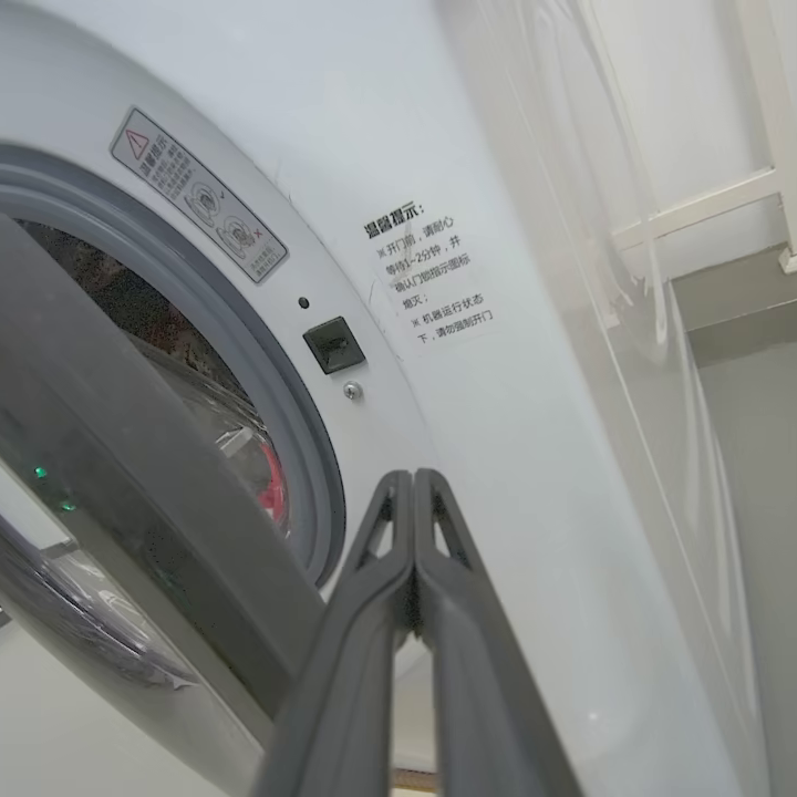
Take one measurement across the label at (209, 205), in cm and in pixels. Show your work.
Actual size: about 8.0 cm
Edges: (121, 127), (277, 265)
Size in the image = sqrt((277 - 121)^2 + (265 - 127)^2) = 208 px
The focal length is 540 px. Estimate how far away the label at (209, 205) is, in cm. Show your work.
Depth = focal length * actual size / size in the image = 540 * 8.0 / 208 = 20.8 cm
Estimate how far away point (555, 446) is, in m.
0.195
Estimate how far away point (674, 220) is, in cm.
85.1
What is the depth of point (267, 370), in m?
0.249
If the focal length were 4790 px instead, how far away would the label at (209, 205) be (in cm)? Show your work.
Depth = focal length * actual size / size in the image = 4790 * 8.0 / 208 = 184.2 cm
